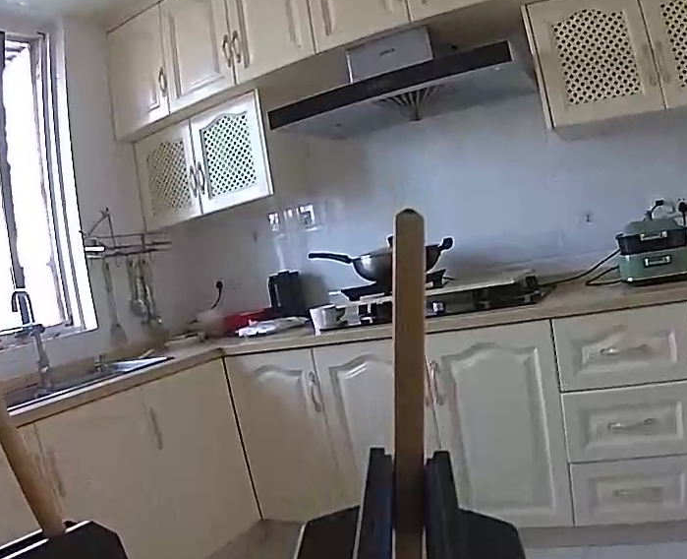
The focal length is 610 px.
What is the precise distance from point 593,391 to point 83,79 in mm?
2410

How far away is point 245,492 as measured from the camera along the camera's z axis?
7.122 ft

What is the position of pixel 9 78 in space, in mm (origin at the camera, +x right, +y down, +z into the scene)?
(-1452, -872, 2239)

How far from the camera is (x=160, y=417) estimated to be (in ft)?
6.201

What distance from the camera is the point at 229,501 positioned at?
2.091 metres

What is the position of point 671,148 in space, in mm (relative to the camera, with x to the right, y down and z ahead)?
(1113, -468, 1840)

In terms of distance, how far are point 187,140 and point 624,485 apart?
214.8 cm

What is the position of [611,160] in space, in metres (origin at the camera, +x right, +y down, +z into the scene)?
(0.928, -0.426, 1.958)

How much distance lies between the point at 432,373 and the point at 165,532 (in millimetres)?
1010

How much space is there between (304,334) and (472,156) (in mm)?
894

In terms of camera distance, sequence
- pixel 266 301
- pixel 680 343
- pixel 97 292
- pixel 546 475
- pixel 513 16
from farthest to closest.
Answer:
pixel 266 301 > pixel 97 292 > pixel 513 16 > pixel 546 475 > pixel 680 343

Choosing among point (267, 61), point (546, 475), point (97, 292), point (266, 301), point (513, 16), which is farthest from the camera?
point (266, 301)

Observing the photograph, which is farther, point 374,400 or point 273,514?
point 273,514

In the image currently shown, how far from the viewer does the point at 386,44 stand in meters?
1.986

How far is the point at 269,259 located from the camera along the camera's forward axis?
2.700 m

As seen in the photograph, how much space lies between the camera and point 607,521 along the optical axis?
1.606 m

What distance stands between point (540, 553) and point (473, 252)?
111.0cm

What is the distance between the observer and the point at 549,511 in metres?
1.691

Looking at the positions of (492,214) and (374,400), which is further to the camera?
(492,214)

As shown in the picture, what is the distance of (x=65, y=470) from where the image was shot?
151.8 centimetres

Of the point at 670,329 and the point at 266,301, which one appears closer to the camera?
the point at 670,329

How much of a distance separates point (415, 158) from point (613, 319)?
1.062m

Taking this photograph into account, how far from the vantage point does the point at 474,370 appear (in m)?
1.756
